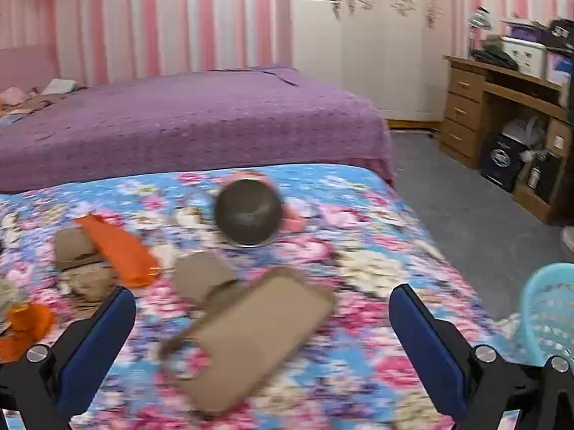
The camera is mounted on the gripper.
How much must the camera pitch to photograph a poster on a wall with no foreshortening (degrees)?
34°
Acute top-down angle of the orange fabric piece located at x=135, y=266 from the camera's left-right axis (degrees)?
36°
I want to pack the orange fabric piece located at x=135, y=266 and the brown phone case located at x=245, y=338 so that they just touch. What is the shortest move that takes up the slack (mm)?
66 millimetres
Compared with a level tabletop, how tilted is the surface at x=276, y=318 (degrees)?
2°
